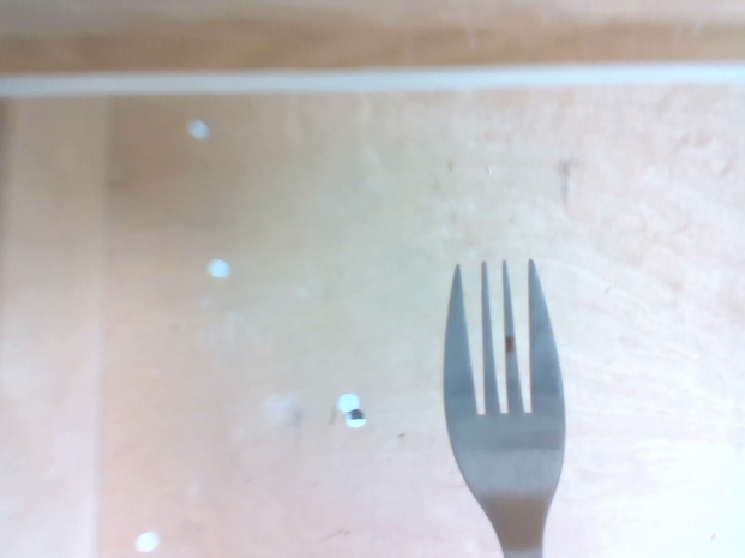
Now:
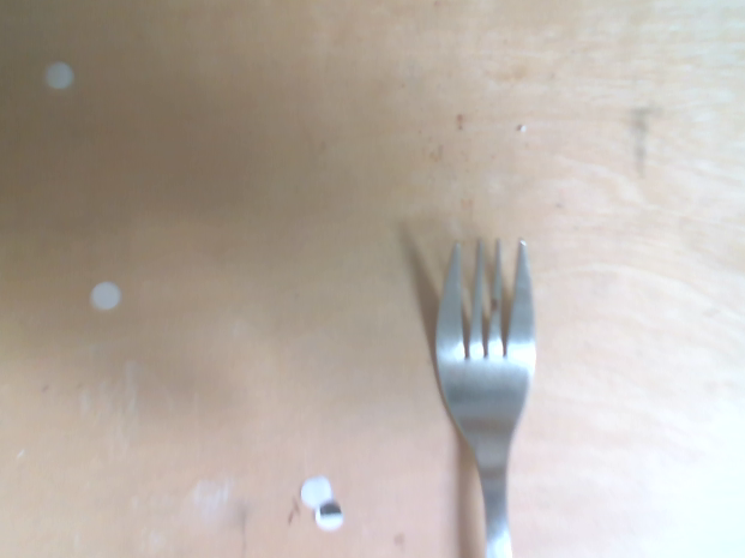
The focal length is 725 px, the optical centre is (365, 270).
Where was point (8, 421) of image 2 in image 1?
[148, 348]
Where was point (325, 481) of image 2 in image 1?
[354, 396]
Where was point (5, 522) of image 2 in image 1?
[140, 416]
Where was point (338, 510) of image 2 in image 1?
[362, 416]
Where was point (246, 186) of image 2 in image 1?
[311, 201]
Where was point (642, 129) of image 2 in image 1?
[566, 173]
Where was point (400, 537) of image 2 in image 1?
[402, 434]
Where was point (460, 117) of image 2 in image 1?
[450, 162]
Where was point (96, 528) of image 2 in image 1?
[201, 422]
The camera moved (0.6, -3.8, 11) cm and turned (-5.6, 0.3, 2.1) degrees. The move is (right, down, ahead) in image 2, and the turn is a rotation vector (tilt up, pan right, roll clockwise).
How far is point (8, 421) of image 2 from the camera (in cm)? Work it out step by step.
Match in image 1: (148, 348)
Lens distortion: small
Without the rotation = (148, 348) rotated by (5.6, -0.3, -2.1) degrees = (147, 285)
Shift in x = 147 - 8 = 139 px
Pixels from centre = 147 - 365 = -218 px
Depth = (focal length * move right - pixels from centre * move ahead) / shift = (725 * 0.6 - (-218) * 11) / 139 = (435 - (-2398)) / 139 = 2833 / 139 = 20.4 cm
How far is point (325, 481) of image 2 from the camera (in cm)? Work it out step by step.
Match in image 1: (354, 396)
Lens distortion: small
Without the rotation = (354, 396) rotated by (5.6, -0.3, -2.1) degrees = (354, 324)
Shift in y = 324 - 481 = -157 px
Pixels from centre = 324 - 270 = 54 px
Depth = (focal length * move down - pixels from centre * move ahead) / shift = (725 * (-3.8) - 54 * 11) / (-157) = (-2755 - 594) / (-157) = -3349 / (-157) = 21.3 cm
